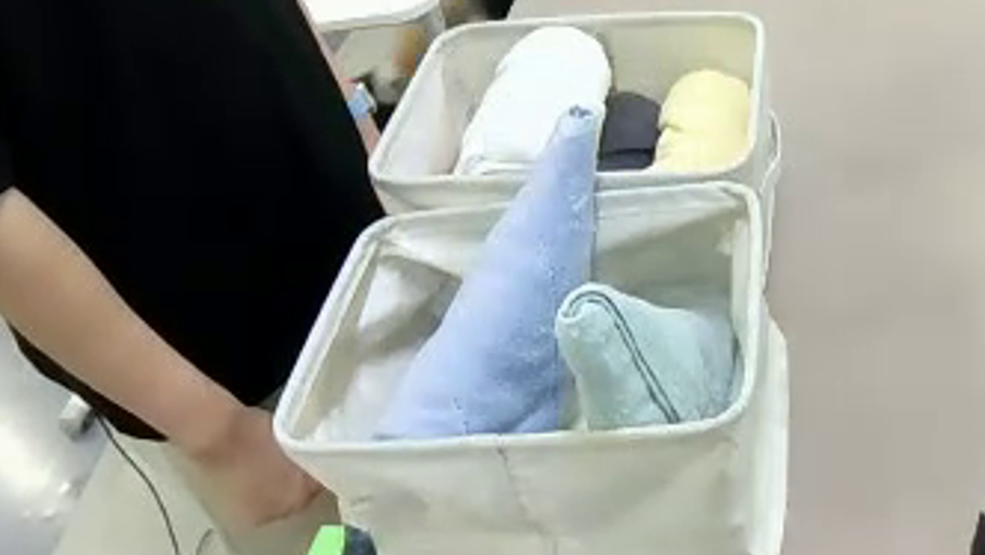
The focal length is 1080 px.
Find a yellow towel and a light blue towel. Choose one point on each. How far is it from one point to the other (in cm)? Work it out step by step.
Yellow towel: at (707, 108), depth ≈ 84.5 cm
Light blue towel: at (648, 363), depth ≈ 54.8 cm
Difference across the image ≈ 17.8 cm
Depth difference = 84.5 - 54.8 = 29.7 cm
Straight-line distance = √(difference across the image² + depth difference²) = √(17.8² + 29.7²) = 34.6 cm
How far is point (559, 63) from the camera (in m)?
0.84
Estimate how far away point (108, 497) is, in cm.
186.8
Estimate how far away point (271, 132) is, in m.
0.80
